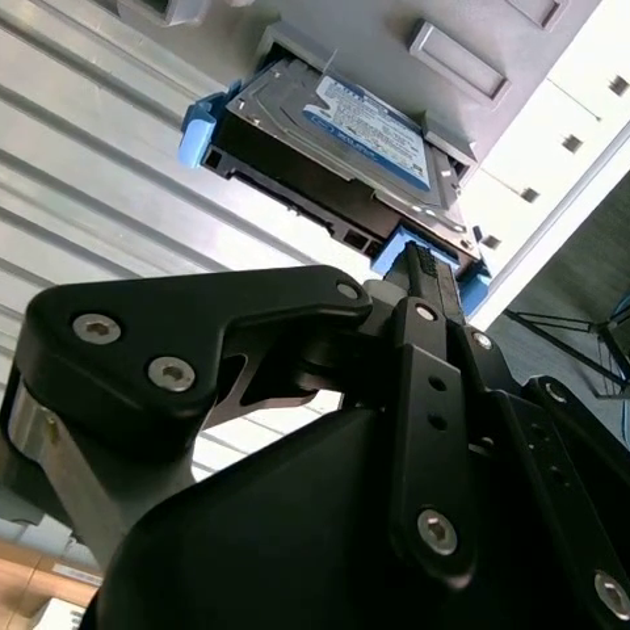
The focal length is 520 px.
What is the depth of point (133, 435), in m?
0.070
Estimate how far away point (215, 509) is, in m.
0.061
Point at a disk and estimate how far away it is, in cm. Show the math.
Position in the image: (347, 131)
Endpoints: (255, 76), (457, 195)
Apparent size = sqrt((457 - 255)^2 + (195 - 76)^2) = 234 px
True size ≈ 9.6 cm
Distance from the camera = focal length * true size / apparent size = 520 * 9.6 / 234 = 21.3 cm
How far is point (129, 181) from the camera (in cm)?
33.2
